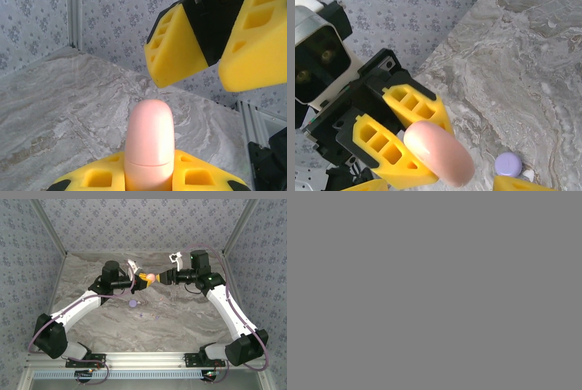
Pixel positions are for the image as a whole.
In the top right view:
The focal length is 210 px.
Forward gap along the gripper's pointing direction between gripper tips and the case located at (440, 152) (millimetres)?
18 millimetres.
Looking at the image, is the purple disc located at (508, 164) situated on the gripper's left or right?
Right.
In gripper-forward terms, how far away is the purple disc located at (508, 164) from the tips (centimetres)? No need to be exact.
23 centimetres.
